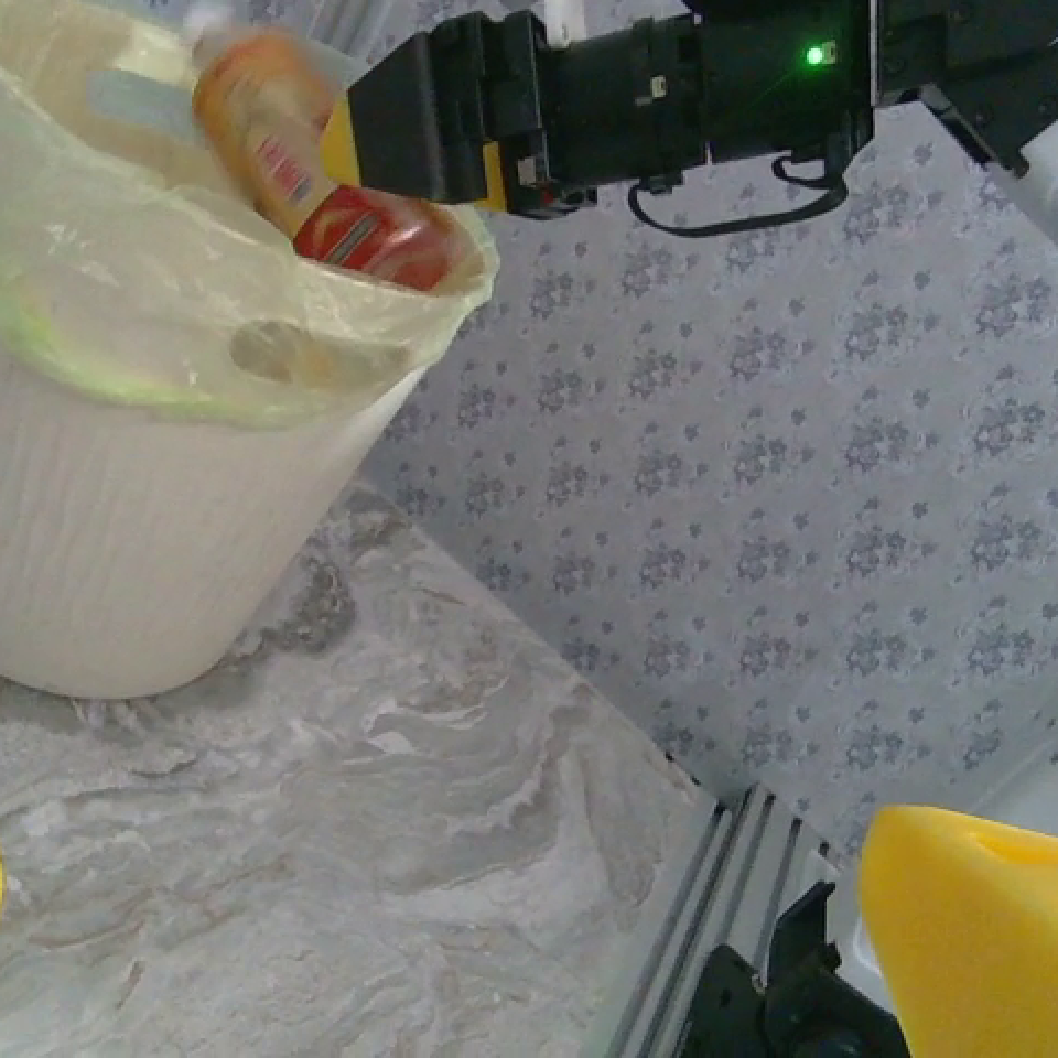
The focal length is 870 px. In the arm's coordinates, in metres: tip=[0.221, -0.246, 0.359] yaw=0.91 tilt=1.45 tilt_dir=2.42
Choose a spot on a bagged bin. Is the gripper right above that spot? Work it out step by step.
Bagged bin: at (150, 391)
Where the gripper would land: below the picture
Offset right in the picture ≈ -0.067 m
Offset up in the picture ≈ 0.262 m
Picture right, in the arm's axes = (cos(yaw), sin(yaw)) = (cos(0.91), sin(0.91)) = (0.614, 0.790)
Picture up, in the arm's axes = (-sin(yaw), cos(yaw)) = (-0.790, 0.614)
Move = offset right * picture right + offset up * picture up = -0.067 * (0.614, 0.790) + 0.262 * (-0.790, 0.614) = (-0.248, 0.108) m
Goal = tip + move = (0.221, -0.246) + (-0.248, 0.108) = (-0.027, -0.138) m
Length of the move = sqrt((-0.248)^2 + 0.108^2) = 0.270 m
Lined up (within 0.02 m)? 0.270 >= 0.02, so no
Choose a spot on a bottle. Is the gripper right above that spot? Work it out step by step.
Bottle: at (263, 104)
Where the gripper would land: below the picture
Offset right in the picture ≈ -0.078 m
Offset up in the picture ≈ 0.381 m
Picture right, in the arm's axes = (cos(yaw), sin(yaw)) = (cos(0.91), sin(0.91)) = (0.614, 0.790)
Picture up, in the arm's axes = (-sin(yaw), cos(yaw)) = (-0.790, 0.614)
Move = offset right * picture right + offset up * picture up = -0.078 * (0.614, 0.790) + 0.381 * (-0.790, 0.614) = (-0.349, 0.172) m
Goal = tip + move = (0.221, -0.246) + (-0.349, 0.172) = (-0.128, -0.074) m
Length of the move = sqrt((-0.349)^2 + 0.172^2) = 0.389 m
Lined up (within 0.02 m)? 0.389 >= 0.02, so no
